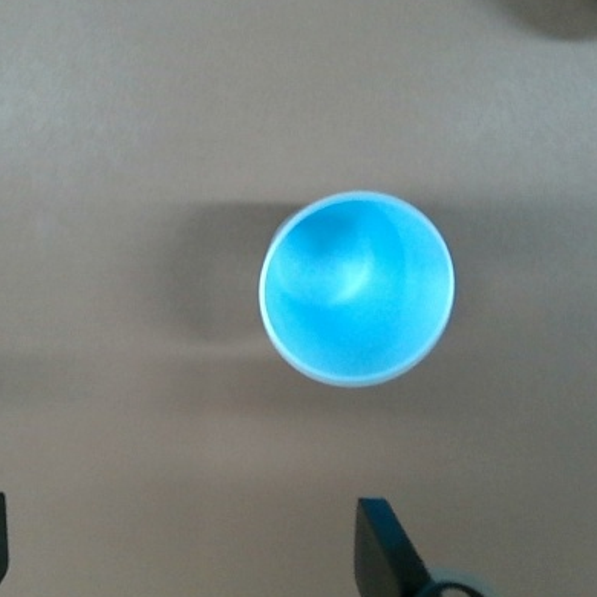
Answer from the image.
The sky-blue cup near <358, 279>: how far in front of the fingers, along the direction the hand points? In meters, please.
0.16

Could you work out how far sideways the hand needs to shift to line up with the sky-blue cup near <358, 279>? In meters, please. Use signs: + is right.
0.08

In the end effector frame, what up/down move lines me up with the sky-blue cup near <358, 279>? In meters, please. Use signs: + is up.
0.06

